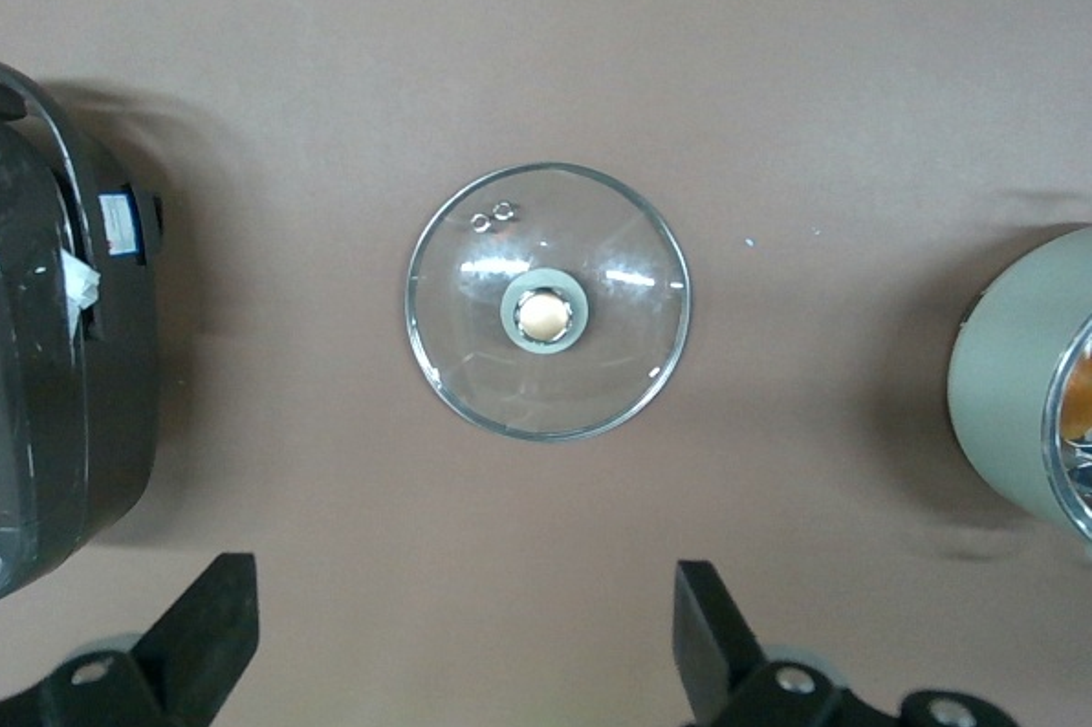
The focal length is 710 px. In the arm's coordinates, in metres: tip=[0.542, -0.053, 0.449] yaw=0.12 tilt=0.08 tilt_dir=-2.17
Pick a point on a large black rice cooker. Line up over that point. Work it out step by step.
Large black rice cooker: pixel (11, 379)
Where the gripper would land: (524, 334)
Offset right in the image ≈ -0.321 m
Offset up in the image ≈ -0.004 m
Image right, in the arm's axes = (cos(yaw), sin(yaw)) = (cos(0.12), sin(0.12)) = (0.993, 0.120)
Image up, in the arm's axes = (-sin(yaw), cos(yaw)) = (-0.120, 0.993)
Move = offset right * image right + offset up * image up = -0.321 * (0.993, 0.120) + (-0.004) * (-0.120, 0.993) = (-0.318, -0.042) m
Target = tip + move = (0.542, -0.053) + (-0.318, -0.042) = (0.224, -0.095) m
Distance to move = sqrt((-0.318)^2 + (-0.042)^2) = 0.321 m
Lined up already (within 0.02 m)? 0.321 >= 0.02, so no
